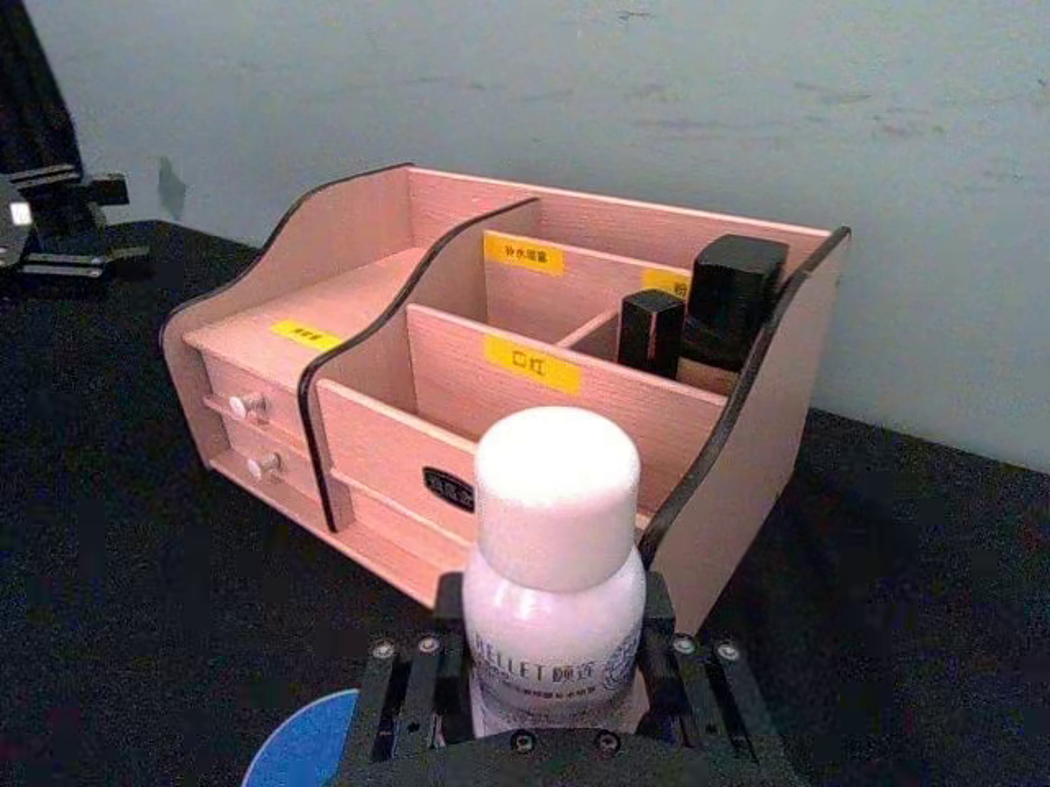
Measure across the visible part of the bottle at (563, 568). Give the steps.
Physical size ≈ 3.8 cm
Edges: (465, 572), (642, 565)
Size in pixels = sqrt((642 - 465)^2 + (572 - 565)^2) = 177 px
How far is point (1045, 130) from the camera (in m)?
0.301
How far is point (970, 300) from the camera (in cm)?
35.0
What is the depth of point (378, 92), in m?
0.529
